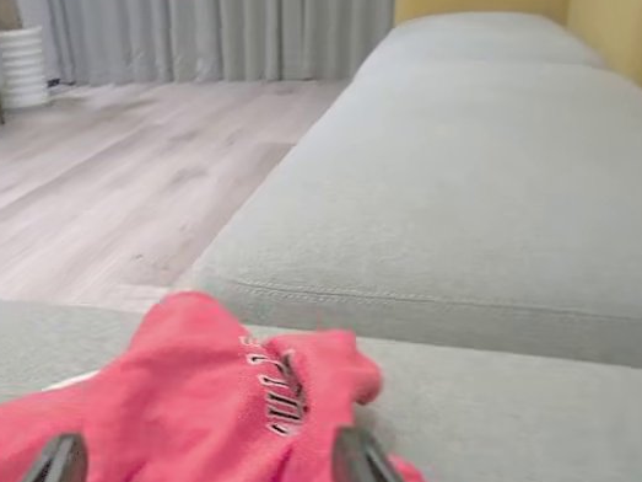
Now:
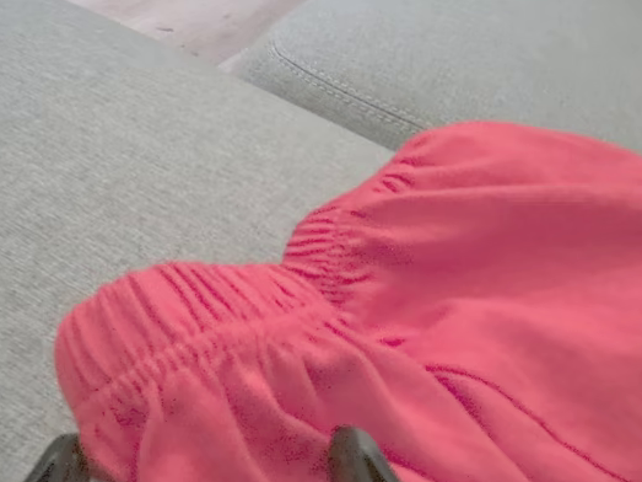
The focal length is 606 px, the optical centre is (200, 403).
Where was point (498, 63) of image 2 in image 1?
[395, 223]
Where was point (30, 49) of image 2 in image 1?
[31, 367]
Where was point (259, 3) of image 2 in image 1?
[207, 207]
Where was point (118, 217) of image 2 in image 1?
hidden
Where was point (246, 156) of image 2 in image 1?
hidden
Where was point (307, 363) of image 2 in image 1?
out of view
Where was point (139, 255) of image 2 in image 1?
out of view
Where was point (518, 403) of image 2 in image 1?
out of view
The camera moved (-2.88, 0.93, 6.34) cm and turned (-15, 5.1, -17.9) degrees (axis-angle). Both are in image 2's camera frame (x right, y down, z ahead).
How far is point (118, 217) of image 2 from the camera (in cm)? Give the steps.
In image 1: hidden, so can't triangulate
Estimated depth ~ 18.5 cm
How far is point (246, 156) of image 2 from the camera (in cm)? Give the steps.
In image 1: hidden, so can't triangulate
Estimated depth ~ 22.9 cm
